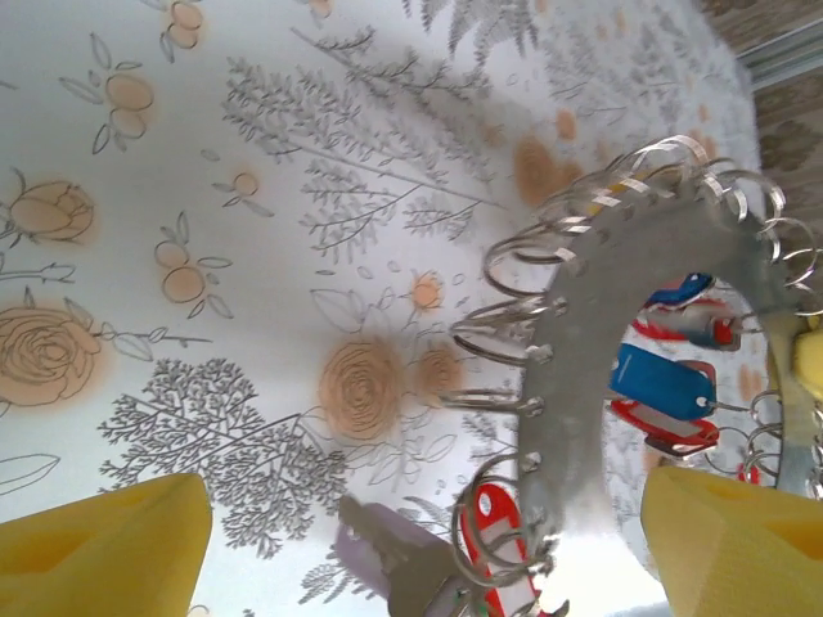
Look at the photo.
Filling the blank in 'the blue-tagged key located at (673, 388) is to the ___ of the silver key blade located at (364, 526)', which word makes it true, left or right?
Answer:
right
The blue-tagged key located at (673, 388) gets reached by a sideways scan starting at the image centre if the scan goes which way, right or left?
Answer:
right
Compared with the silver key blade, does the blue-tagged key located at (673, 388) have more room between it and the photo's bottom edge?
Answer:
yes
